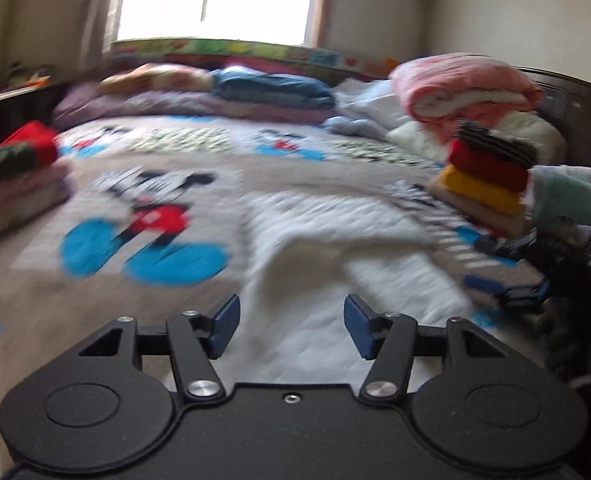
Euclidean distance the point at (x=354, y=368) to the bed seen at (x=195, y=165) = 49.7 cm.
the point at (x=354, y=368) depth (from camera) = 20.5 cm.
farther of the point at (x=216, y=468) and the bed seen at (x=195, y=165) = The bed seen at (x=195, y=165).
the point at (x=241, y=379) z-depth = 18.7 cm.
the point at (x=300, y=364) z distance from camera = 20.2 cm.
